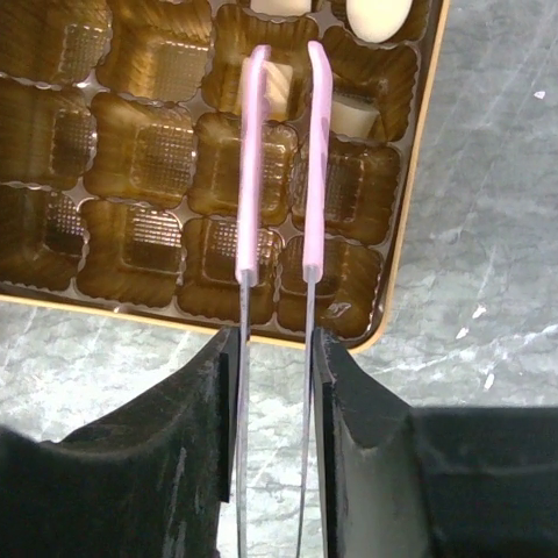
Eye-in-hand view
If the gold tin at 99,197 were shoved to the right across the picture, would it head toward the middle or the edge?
the middle
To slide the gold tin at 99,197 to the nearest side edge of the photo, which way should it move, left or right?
left
